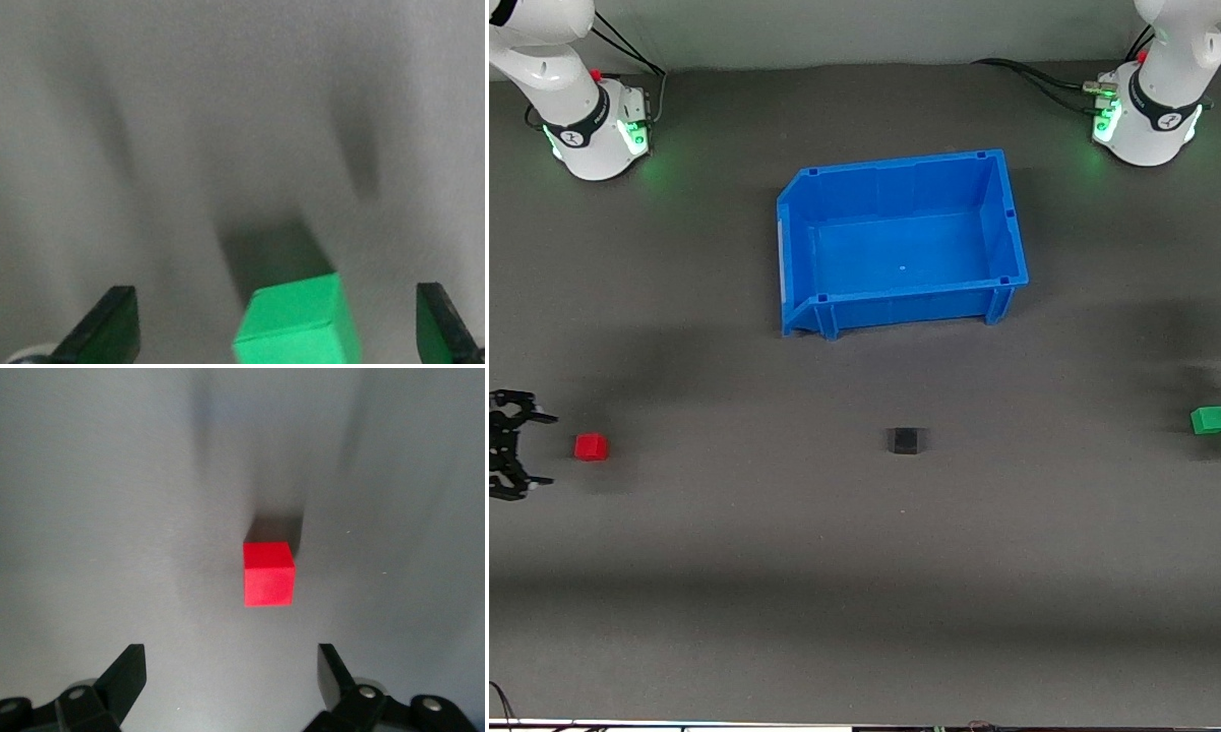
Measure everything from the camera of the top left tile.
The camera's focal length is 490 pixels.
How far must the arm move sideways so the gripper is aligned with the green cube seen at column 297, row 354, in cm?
For the green cube seen at column 297, row 354: 0.6 centimetres right.
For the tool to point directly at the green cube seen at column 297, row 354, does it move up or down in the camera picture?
Should be down.
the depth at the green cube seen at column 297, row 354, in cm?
It's 16.0 centimetres away.
